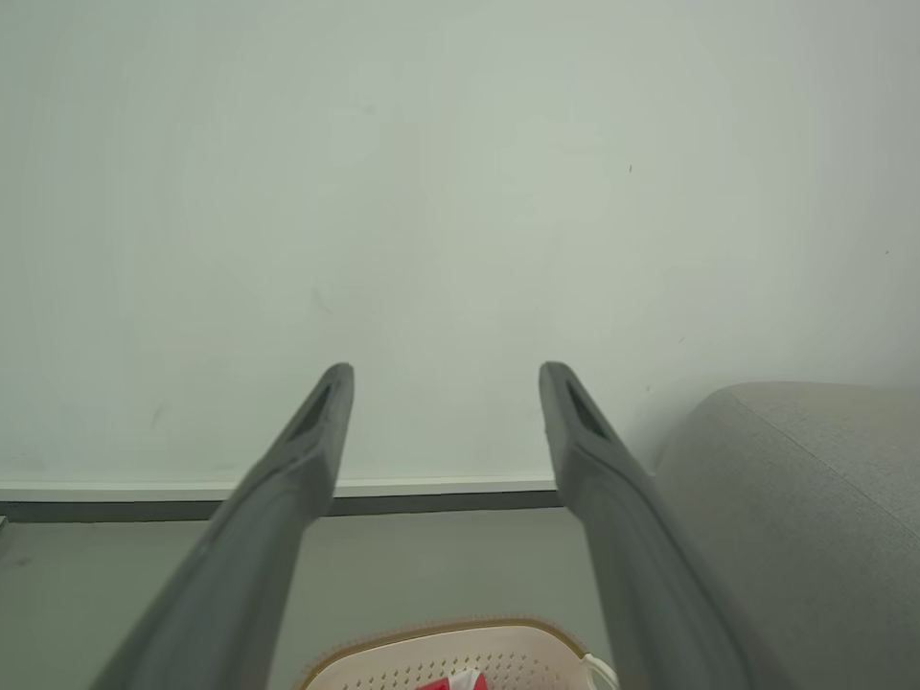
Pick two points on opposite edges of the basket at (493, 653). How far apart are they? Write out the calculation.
True size ≈ 25.5 cm
Opposite edges: (330, 653), (591, 653)
Size in the image = 591 − 330 = 261 px
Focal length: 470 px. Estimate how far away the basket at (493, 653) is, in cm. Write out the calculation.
Distance from the camera = focal length × true size / size in the image = 470 × 25.5 / 261 = 45.9 cm
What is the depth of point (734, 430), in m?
0.626
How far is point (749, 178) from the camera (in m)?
0.662
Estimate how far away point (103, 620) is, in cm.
53.4
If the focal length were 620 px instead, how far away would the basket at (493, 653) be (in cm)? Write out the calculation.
Distance from the camera = focal length × true size / size in the image = 620 × 25.5 / 261 = 60.6 cm
